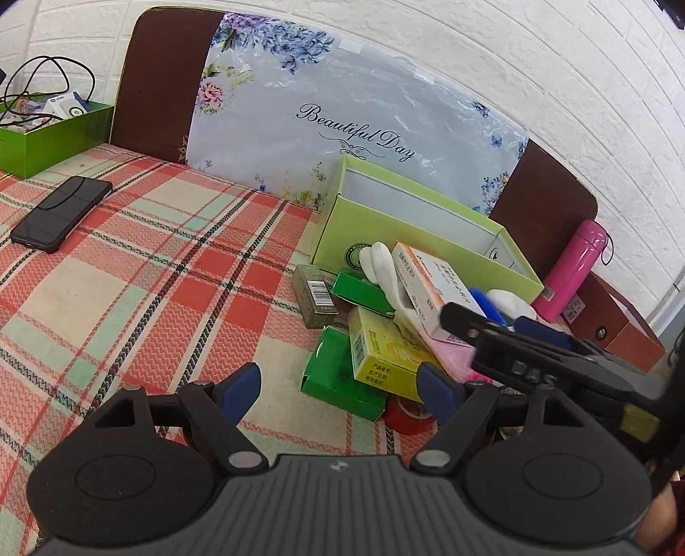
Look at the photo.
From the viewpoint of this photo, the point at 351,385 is 8.8 inches away.
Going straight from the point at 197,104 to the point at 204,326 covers 13.7 inches.
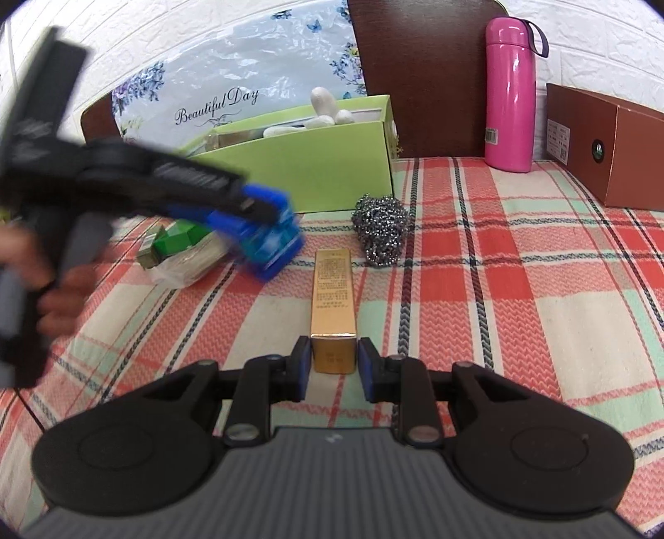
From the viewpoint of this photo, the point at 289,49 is 13.6 inches away.
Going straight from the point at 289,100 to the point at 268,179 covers 7.0 inches.
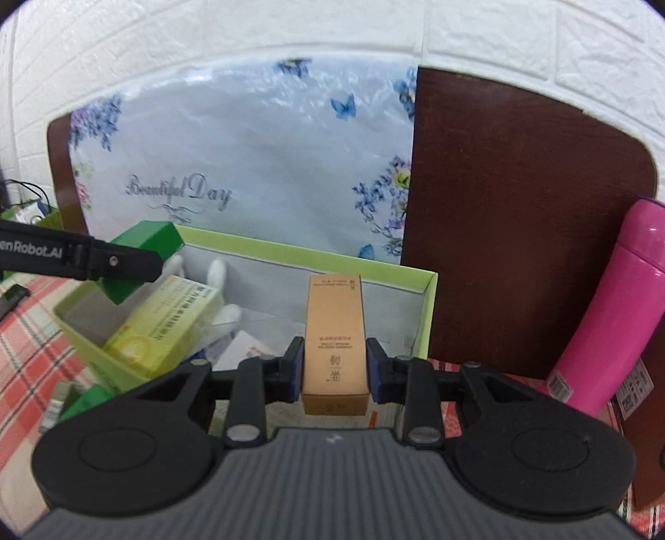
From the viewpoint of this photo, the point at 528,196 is 7.2 inches away.
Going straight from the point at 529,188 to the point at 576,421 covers 7.2 inches.
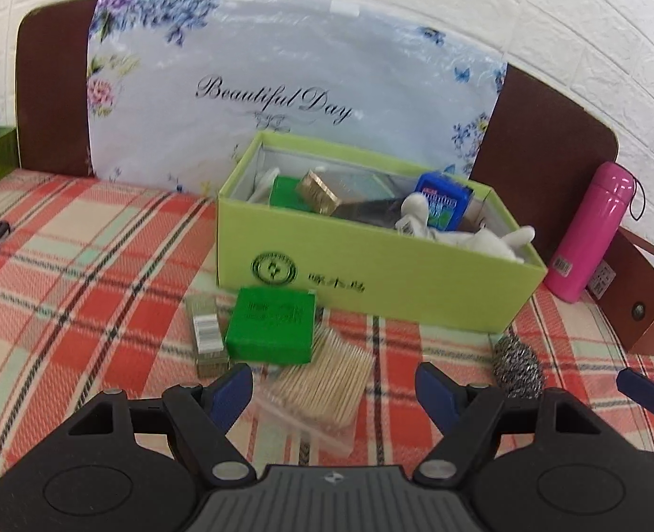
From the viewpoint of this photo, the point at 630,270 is 14.0 inches away.
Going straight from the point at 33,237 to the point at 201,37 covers 11.0 inches.
